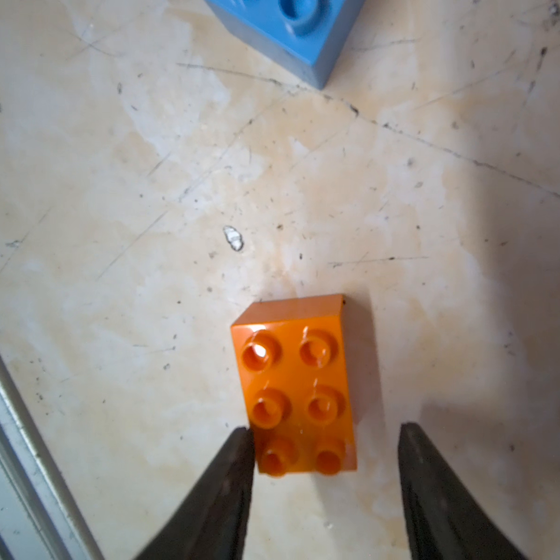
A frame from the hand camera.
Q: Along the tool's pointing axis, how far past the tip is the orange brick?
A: 0.2 inches
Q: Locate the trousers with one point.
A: I can't spot any trousers.
